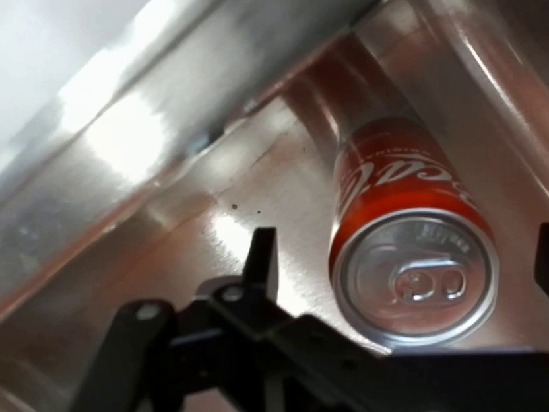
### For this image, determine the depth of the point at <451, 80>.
approximately 212 mm

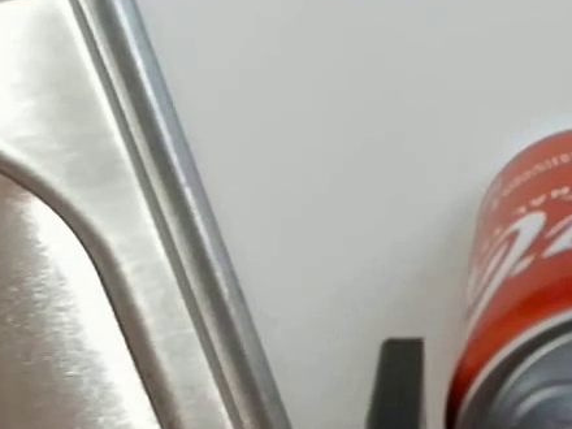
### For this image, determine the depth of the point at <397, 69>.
approximately 229 mm

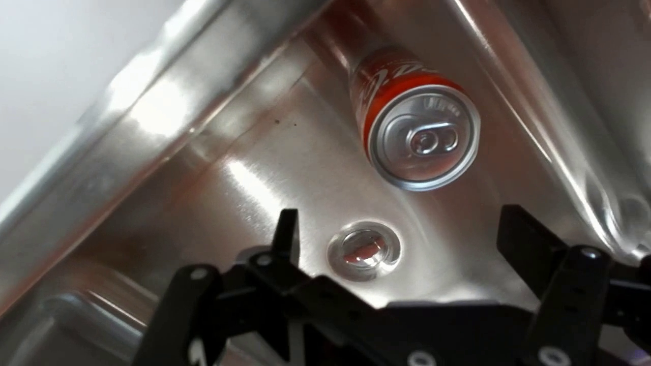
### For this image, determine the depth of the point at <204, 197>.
approximately 296 mm

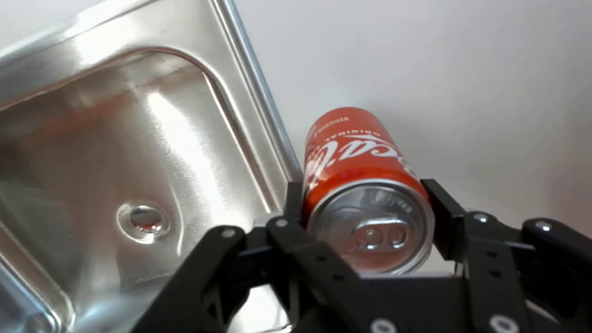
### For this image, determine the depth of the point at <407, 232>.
approximately 139 mm

